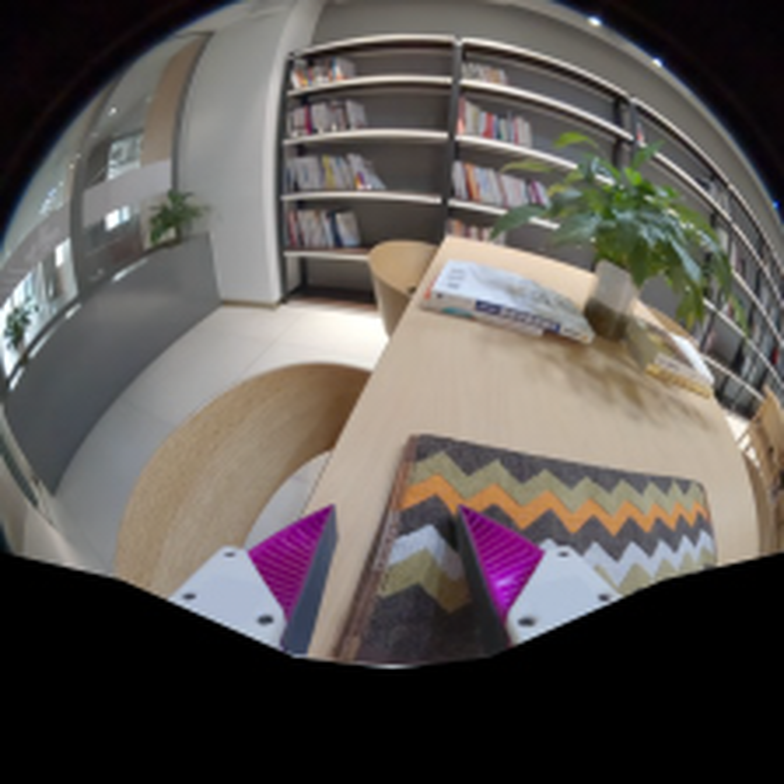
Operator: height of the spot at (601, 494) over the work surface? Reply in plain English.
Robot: Its height is 0.021 meters.
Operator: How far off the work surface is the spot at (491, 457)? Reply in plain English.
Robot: Its height is 0.019 meters.
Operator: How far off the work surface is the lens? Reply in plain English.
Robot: It's 0.200 meters up.
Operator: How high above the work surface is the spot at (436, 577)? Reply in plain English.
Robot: It's 0.023 meters up.
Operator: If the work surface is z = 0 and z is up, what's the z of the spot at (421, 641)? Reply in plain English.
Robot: Its height is 0.024 meters.
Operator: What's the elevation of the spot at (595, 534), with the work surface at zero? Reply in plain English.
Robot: Its height is 0.023 meters.
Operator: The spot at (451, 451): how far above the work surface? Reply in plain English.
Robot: It's 0.019 meters up.
